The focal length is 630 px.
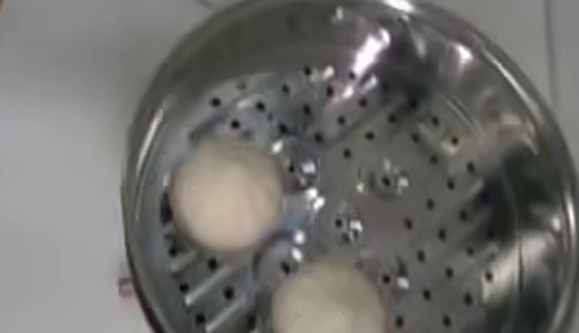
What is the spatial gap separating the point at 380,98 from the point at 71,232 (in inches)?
11.63

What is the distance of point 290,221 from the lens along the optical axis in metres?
0.447

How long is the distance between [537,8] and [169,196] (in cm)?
55.1

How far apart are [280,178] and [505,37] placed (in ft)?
1.409

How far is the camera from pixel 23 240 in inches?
21.59

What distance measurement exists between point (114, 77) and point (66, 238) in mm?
168

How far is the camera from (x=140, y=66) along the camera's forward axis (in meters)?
0.635

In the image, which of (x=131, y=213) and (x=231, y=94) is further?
(x=231, y=94)

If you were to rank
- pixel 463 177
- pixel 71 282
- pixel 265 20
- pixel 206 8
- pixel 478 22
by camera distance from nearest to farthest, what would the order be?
1. pixel 265 20
2. pixel 463 177
3. pixel 71 282
4. pixel 206 8
5. pixel 478 22

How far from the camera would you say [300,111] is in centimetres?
48.1

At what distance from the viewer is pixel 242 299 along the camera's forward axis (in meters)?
0.419

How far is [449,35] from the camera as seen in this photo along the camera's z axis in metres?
0.453

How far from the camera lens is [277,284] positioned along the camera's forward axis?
0.427m

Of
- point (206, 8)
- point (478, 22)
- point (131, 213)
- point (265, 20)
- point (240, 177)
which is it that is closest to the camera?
point (131, 213)

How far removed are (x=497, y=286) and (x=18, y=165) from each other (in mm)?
426

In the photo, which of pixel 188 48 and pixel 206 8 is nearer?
pixel 188 48

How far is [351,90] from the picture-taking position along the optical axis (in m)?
0.494

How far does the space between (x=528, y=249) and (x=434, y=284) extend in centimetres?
7.2

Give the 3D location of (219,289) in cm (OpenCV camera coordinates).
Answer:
(-4.7, 8.3, 41.8)

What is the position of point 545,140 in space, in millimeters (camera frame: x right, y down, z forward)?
(175, -17, 428)

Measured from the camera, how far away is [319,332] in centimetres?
37.8

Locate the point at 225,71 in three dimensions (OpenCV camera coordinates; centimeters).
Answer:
(-4.8, -7.1, 47.7)

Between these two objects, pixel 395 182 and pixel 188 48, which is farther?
pixel 395 182
